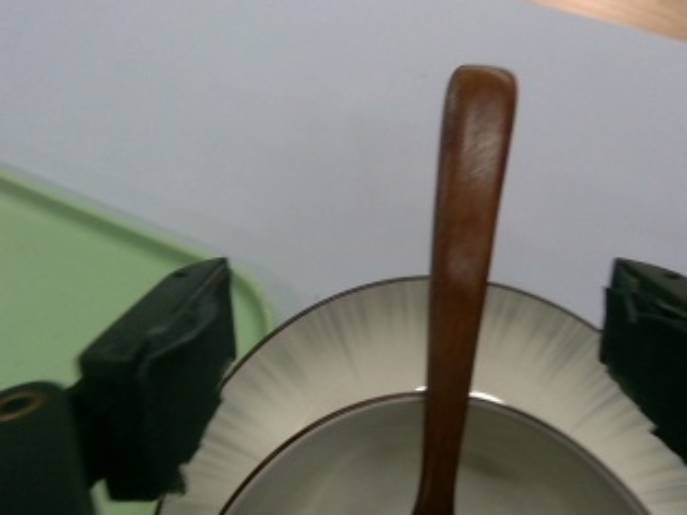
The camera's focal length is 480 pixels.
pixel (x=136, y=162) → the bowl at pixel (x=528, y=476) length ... 0.223 m
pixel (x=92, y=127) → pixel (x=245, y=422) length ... 0.182 m
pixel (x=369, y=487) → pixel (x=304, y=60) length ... 0.231 m
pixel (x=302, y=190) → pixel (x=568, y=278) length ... 0.132 m
